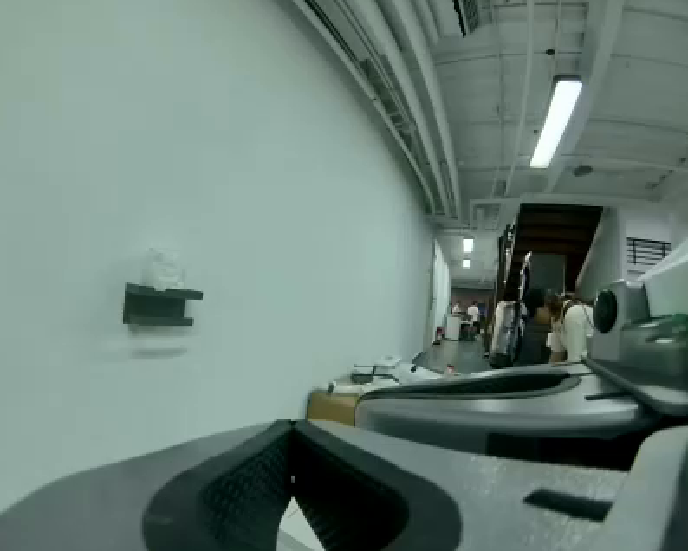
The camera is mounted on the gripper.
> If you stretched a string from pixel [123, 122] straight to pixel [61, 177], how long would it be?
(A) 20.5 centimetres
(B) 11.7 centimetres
A
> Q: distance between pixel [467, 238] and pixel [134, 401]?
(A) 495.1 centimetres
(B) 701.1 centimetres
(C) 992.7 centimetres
A
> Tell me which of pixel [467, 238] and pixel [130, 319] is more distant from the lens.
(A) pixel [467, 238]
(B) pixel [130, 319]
A
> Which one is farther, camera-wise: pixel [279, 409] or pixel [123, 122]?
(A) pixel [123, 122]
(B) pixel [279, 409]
B
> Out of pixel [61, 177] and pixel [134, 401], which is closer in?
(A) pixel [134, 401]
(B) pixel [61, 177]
B
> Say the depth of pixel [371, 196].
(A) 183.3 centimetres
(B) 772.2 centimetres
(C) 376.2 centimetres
A
